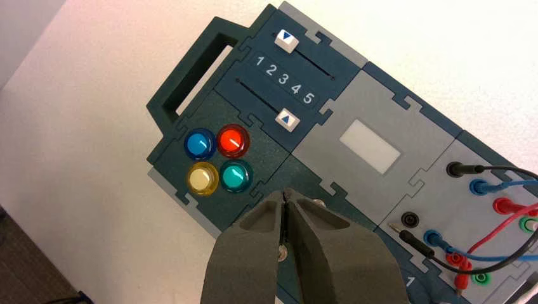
The teal button measures 3.0 centimetres across.
In this image, the depth of the teal button is roughly 25.1 centimetres.
